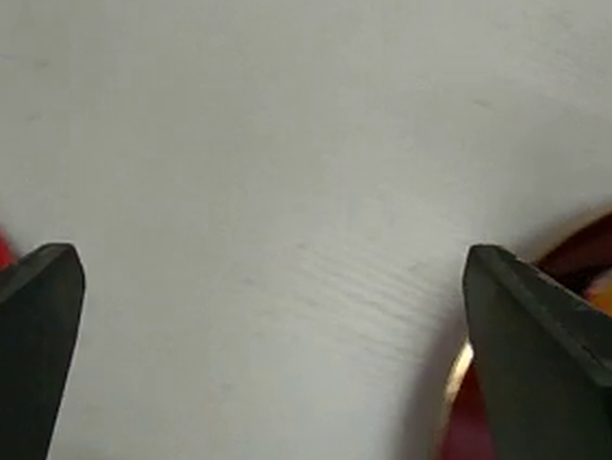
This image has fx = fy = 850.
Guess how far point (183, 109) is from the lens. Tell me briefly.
Looks like 381 mm.
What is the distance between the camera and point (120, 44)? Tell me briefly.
Somewhere near 382 mm.
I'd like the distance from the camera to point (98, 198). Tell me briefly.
Depth: 368 mm.
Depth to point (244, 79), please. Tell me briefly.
Somewhere near 390 mm.
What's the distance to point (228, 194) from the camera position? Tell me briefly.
About 379 mm.
